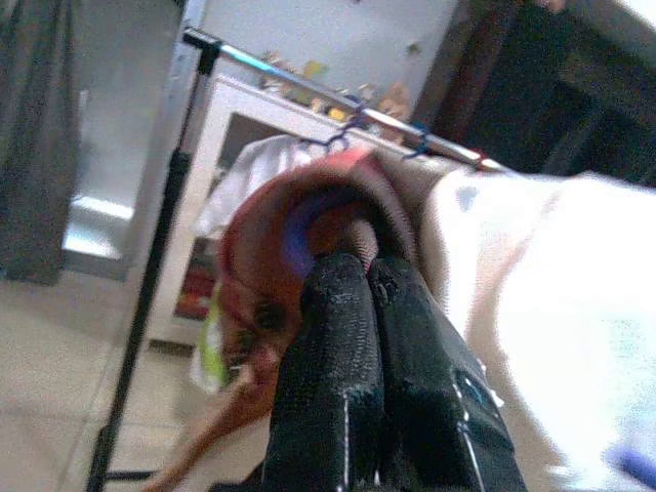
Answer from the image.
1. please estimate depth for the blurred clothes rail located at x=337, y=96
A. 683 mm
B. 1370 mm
A. 683 mm
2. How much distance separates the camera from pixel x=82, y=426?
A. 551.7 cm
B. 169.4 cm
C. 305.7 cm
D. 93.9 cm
D. 93.9 cm
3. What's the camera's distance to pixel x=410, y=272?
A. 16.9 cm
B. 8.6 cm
B. 8.6 cm
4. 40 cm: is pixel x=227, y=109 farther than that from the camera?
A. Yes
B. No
A. Yes
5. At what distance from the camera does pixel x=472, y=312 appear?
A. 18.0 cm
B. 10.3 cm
B. 10.3 cm
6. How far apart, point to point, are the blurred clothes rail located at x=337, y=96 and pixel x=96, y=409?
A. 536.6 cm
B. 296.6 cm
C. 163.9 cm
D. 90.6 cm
D. 90.6 cm
